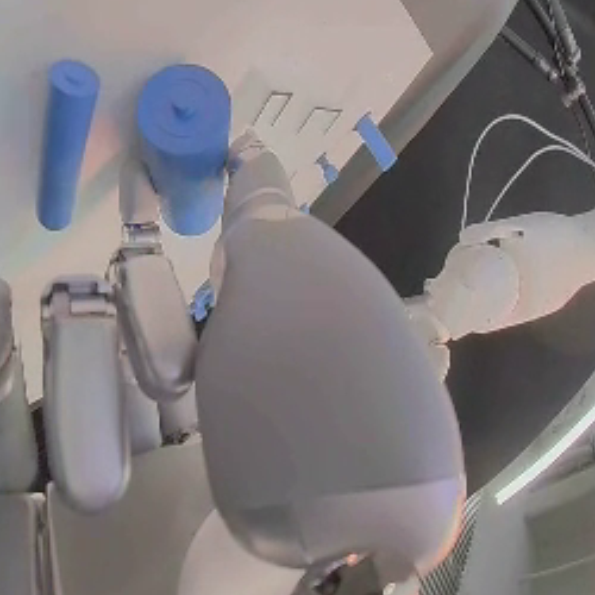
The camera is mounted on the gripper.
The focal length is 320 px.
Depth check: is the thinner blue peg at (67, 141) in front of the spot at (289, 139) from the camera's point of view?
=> Yes
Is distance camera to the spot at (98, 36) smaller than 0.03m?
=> No
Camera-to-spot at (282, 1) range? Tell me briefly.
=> Estimated at 0.107m.
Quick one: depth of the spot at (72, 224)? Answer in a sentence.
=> Its depth is about 0.115m.
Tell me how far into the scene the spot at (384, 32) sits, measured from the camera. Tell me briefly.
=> 0.189m or so.
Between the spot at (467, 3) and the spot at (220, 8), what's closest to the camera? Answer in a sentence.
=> The spot at (220, 8) sits closer.
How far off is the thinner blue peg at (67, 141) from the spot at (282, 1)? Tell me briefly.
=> roughly 0.094m
